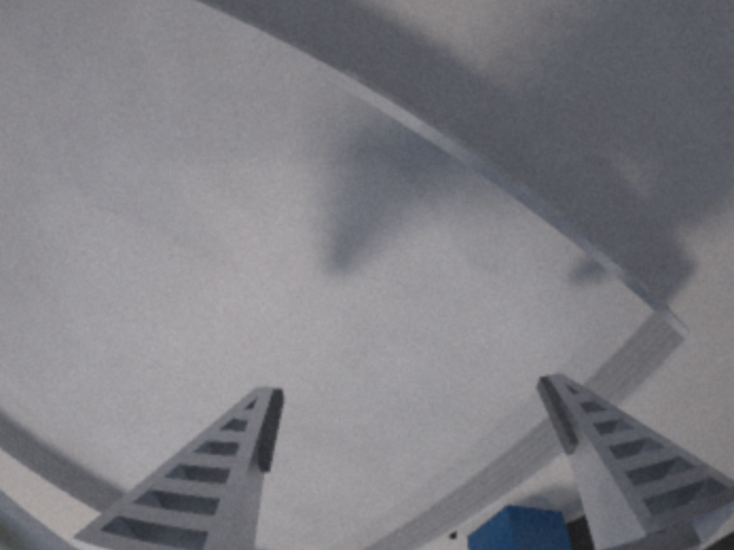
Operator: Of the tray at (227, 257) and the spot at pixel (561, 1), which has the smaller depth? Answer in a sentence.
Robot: In this photo, of the tray at (227, 257) and the spot at pixel (561, 1), the one closer to the camera is the spot at pixel (561, 1).
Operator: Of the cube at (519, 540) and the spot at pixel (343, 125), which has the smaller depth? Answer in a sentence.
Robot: In this photo, of the cube at (519, 540) and the spot at pixel (343, 125), the one closer to the camera is the spot at pixel (343, 125).
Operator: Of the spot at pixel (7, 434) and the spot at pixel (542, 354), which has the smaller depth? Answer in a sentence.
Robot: In this photo, of the spot at pixel (7, 434) and the spot at pixel (542, 354), the one closer to the camera is the spot at pixel (542, 354).
